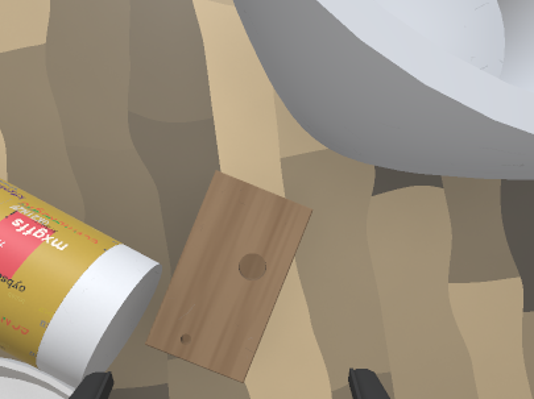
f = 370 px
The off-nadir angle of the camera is 6 degrees.
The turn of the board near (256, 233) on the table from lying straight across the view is 68 degrees.
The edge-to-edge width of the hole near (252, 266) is 1 centimetre.
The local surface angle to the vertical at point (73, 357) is 72 degrees.
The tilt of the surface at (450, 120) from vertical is 4 degrees.
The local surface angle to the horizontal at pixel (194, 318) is 0 degrees.
